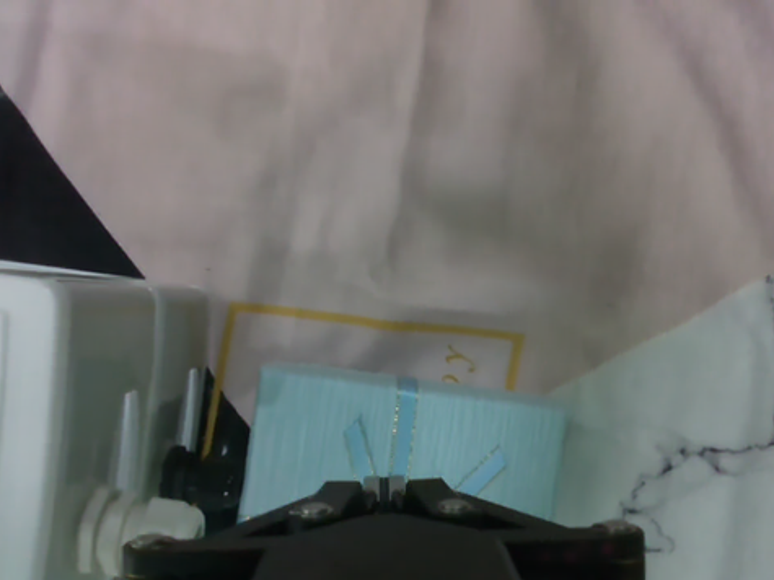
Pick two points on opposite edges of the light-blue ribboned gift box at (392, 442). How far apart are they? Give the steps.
True size ≈ 15.0 cm
Opposite edges: (250, 442), (562, 442)
Apparent size = 562 - 250 = 312 px
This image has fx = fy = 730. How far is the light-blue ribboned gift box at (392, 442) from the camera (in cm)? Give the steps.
Distance = focal length * true size / apparent size = 730 * 15.0 / 312 = 35.1 cm
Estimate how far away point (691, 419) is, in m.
0.424
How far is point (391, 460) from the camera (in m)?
0.355
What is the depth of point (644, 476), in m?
0.423
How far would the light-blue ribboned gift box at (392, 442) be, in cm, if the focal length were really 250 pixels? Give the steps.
Distance = focal length * true size / apparent size = 250 * 15.0 / 312 = 12.0 cm
